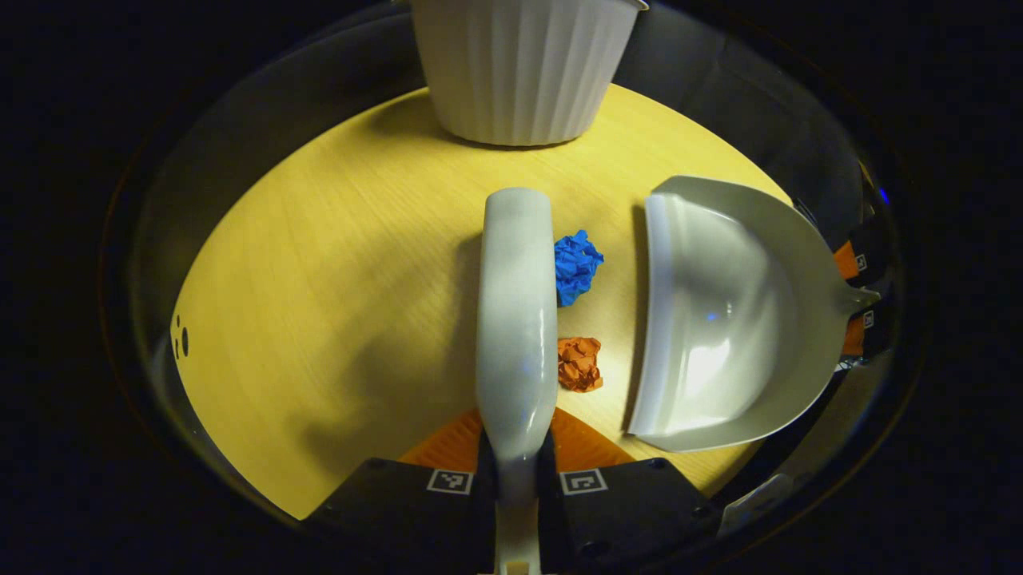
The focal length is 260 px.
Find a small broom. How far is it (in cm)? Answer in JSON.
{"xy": [516, 319], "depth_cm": 10.6}
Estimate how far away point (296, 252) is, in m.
0.171
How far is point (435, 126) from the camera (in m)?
0.227
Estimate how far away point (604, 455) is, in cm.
7.8
